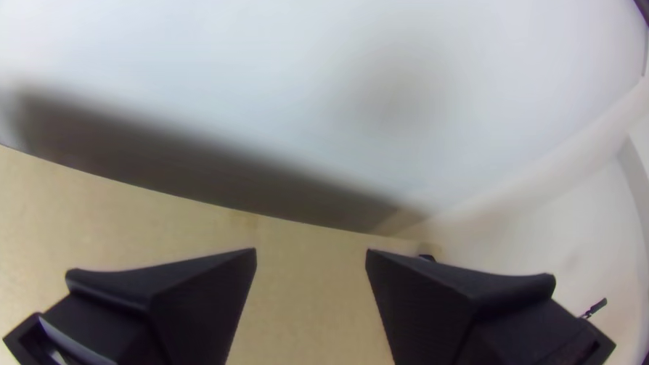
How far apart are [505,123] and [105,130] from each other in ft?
3.011

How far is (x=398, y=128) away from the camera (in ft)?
1.641

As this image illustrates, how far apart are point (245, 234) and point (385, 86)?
1.062 ft

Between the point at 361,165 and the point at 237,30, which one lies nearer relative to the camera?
the point at 237,30

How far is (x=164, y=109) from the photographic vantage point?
36.7 centimetres

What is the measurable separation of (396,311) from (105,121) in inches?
21.79

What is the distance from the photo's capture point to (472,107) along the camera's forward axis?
0.448 meters

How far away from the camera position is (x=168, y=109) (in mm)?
369

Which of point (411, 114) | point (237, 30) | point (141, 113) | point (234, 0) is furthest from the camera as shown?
point (411, 114)

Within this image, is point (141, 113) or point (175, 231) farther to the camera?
point (141, 113)

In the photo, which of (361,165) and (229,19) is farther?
(361,165)

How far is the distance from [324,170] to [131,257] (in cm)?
47.3

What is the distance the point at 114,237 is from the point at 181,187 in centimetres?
43.3

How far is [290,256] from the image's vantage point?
337mm

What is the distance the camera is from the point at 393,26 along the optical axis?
297mm

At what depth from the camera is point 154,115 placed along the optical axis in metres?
0.371

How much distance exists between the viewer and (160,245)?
225 millimetres

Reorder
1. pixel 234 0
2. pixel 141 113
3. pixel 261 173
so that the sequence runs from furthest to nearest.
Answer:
1. pixel 261 173
2. pixel 141 113
3. pixel 234 0

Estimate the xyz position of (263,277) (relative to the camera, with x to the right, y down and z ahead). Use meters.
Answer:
(-0.076, 0.120, 0.293)

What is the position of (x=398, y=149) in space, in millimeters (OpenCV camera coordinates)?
(172, -76, 564)

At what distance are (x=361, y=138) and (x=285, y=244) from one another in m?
0.285

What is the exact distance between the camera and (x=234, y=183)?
609mm

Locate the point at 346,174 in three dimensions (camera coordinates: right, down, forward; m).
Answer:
(0.057, -0.020, 0.638)
